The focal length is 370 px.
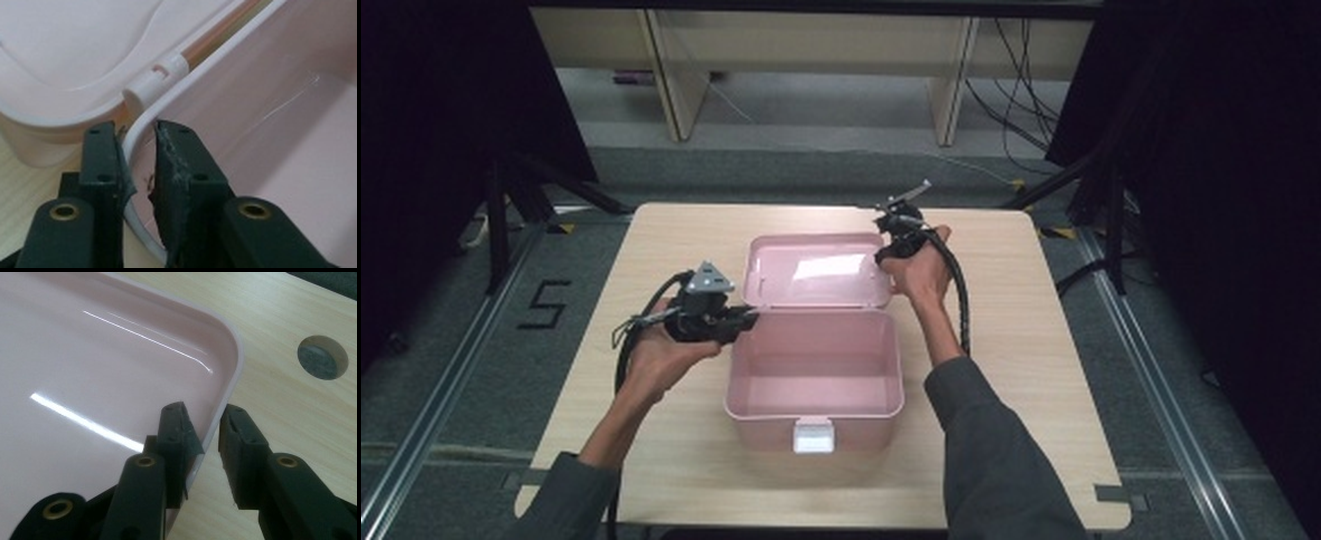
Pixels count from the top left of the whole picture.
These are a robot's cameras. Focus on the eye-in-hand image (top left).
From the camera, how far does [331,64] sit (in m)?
0.267

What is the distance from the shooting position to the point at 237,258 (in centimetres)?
6.5

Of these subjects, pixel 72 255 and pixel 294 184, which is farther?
pixel 294 184

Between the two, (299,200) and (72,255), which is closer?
(72,255)

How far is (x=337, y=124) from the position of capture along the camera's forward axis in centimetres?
25.6

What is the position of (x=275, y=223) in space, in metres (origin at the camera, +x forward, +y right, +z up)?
(0.069, 0.016, -0.015)

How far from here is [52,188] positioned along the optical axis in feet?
0.708

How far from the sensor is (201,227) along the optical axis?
0.077 m

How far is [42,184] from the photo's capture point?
0.216m

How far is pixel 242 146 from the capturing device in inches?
9.32

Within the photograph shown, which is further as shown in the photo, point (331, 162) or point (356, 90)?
point (356, 90)

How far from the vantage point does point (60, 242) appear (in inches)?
2.33

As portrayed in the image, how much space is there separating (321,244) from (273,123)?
2.95 inches

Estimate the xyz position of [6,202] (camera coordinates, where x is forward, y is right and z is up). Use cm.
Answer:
(20.8, -10.2, -4.1)

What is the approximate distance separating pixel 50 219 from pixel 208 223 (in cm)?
3.1
